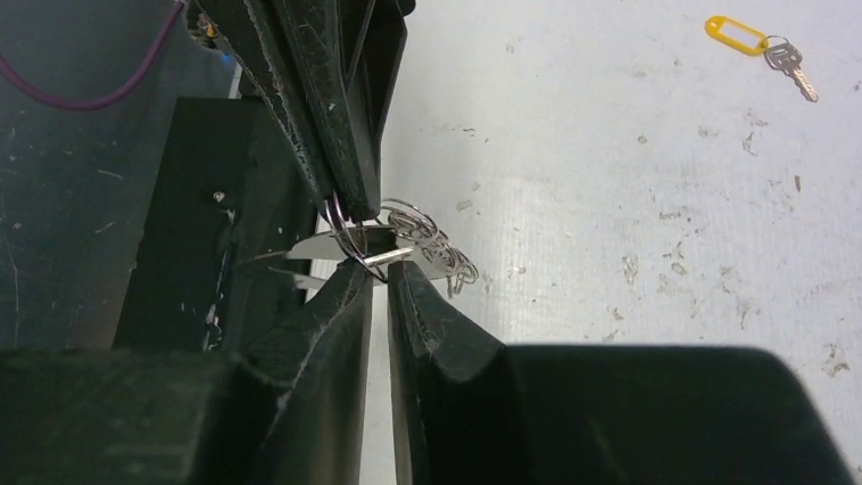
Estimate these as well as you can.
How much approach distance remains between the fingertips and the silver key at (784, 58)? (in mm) approximately 257 millimetres
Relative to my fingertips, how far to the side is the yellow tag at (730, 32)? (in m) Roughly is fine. right 0.28 metres
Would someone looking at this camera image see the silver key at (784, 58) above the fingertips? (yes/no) yes
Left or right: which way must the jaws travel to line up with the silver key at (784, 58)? right
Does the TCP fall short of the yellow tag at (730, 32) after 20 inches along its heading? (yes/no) no
